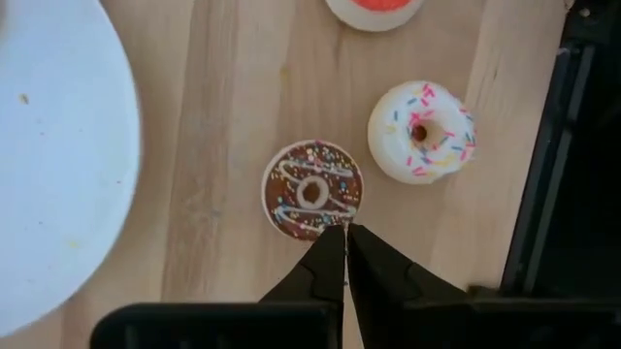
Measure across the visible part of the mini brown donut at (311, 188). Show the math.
Real size ≈ 4.8 cm
Edge pixels: (265, 211), (355, 165)
Apparent size = √((355 - 265)² + (211 - 165)²) = 101 px
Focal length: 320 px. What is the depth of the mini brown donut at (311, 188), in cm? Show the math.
Depth = focal length · real size / apparent size = 320 · 4.8 / 101 = 15.2 cm
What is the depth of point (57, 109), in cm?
14.3
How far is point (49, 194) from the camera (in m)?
0.144
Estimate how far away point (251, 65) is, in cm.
15.4
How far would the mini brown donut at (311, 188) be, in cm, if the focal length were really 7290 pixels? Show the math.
Depth = focal length · real size / apparent size = 7290 · 4.8 / 101 = 346.5 cm
